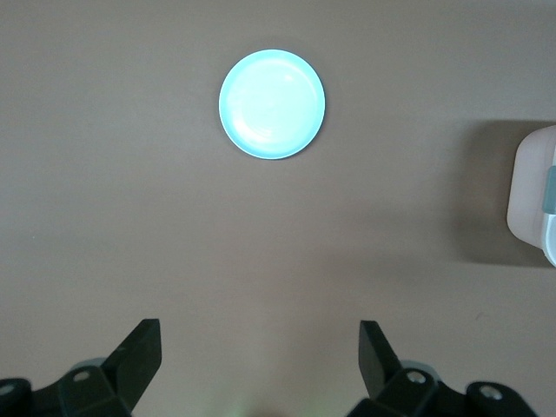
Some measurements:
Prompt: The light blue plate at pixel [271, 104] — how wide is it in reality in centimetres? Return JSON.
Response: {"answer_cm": 18.3}

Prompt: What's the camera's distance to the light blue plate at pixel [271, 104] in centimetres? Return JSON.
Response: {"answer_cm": 59.3}

